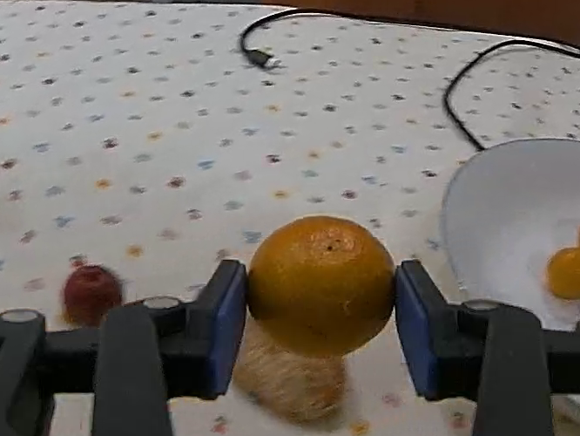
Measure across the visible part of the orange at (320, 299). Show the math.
Physical span ≈ 3.2 cm
Opposite edges: (320, 215), (320, 356)
Span in pixels = 356 - 215 = 141 px
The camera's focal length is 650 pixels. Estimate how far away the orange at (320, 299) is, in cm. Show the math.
Distance = focal length · physical span / span in pixels = 650 · 3.2 / 141 = 14.8 cm
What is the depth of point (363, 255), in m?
0.14
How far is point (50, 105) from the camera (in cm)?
36.0
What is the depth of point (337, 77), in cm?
45.5
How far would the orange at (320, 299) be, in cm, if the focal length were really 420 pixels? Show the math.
Distance = focal length · physical span / span in pixels = 420 · 3.2 / 141 = 9.5 cm
